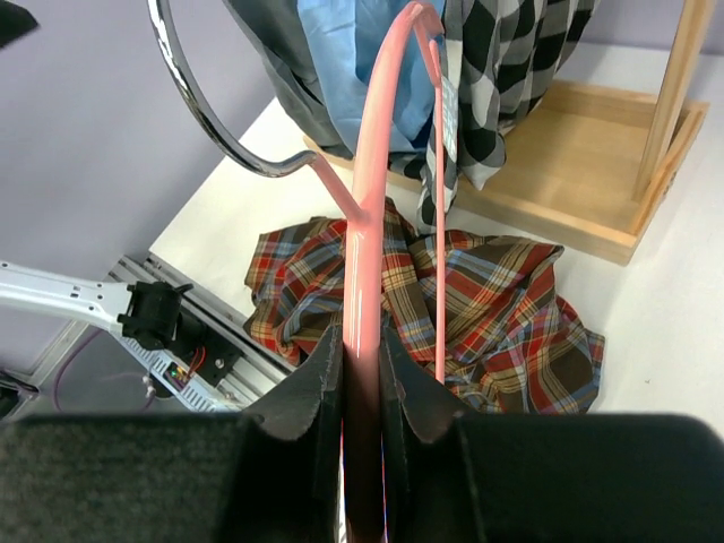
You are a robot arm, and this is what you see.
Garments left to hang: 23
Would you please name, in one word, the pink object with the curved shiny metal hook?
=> Hanger
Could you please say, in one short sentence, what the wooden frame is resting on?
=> The wooden frame is resting on a white surface.
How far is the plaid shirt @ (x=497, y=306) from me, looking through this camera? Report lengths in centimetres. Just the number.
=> 49.7
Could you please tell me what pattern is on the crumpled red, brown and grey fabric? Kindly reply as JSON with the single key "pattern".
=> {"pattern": "plaid"}
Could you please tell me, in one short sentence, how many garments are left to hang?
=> There are 23 garments left to hang.
